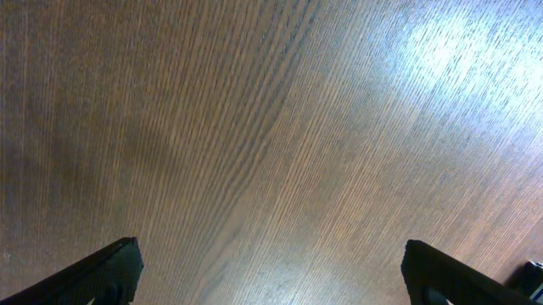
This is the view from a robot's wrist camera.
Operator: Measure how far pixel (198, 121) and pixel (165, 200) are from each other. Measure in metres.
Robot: Around 0.064 metres.
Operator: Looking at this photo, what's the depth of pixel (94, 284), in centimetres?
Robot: Around 7.2 centimetres.
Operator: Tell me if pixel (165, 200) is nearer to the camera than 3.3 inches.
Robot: No.
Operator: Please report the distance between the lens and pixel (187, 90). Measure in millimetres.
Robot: Around 170 millimetres.
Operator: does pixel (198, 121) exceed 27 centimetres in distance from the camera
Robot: No.
